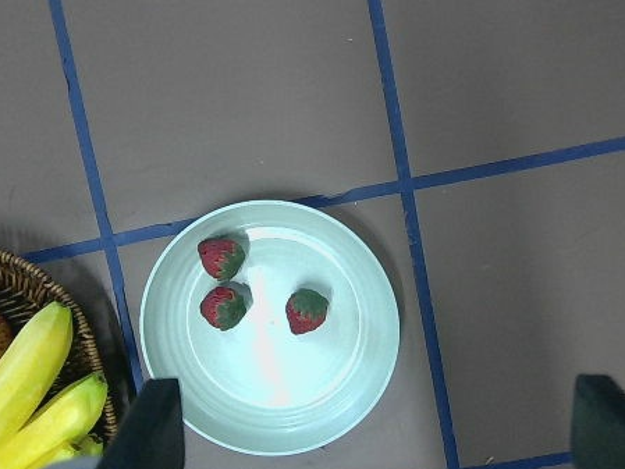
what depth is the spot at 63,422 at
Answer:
47.3 cm
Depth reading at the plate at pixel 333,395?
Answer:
51.1 cm
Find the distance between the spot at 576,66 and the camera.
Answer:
47.6 cm
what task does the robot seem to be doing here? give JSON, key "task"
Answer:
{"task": "moving fruit between the basket and the plate"}
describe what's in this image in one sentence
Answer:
A top-down view of a pale round plate holding three strawberries on a grey surface with a grid of blue lines, with a wicker basket of yellow bananas at the lower left and dark gripper fingers at the bottom edges.
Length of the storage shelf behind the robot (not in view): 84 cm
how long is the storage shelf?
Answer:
84 cm
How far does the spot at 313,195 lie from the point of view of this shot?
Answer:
50.4 cm
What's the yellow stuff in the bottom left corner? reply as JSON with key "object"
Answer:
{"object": "bananas"}
